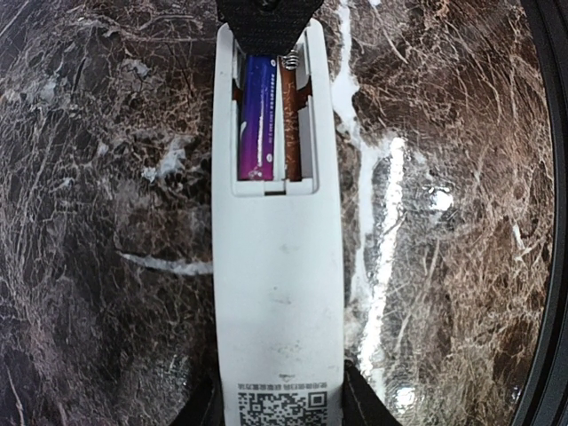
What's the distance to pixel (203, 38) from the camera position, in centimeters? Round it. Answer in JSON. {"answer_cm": 11}
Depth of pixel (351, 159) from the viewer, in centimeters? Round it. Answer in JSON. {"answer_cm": 10}
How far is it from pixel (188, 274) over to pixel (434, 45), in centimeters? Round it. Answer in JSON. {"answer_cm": 14}
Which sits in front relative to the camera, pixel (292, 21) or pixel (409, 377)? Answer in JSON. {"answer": "pixel (292, 21)"}
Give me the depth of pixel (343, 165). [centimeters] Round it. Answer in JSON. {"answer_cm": 10}
